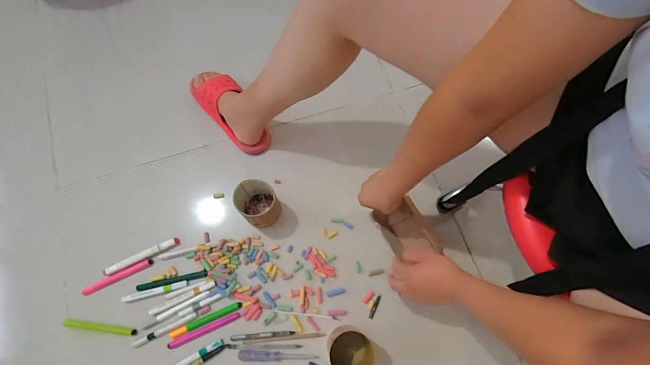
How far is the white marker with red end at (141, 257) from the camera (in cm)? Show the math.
Opposite edges: (103, 274), (179, 239)
Physical size ≈ 17.1 cm
Size in pixels = √((179 − 103)² + (274 − 239)²) = 84 px
Focal length ≈ 340 px
Depth = focal length × physical size ÷ size in pixels = 340 × 17.1 ÷ 84 = 69.2 cm
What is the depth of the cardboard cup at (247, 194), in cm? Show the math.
Opposite edges: (257, 179), (257, 228)
Physical size ≈ 10.1 cm
Size in pixels = 228 − 179 = 49 px
Depth = focal length × physical size ÷ size in pixels = 340 × 10.1 ÷ 49 = 70.1 cm
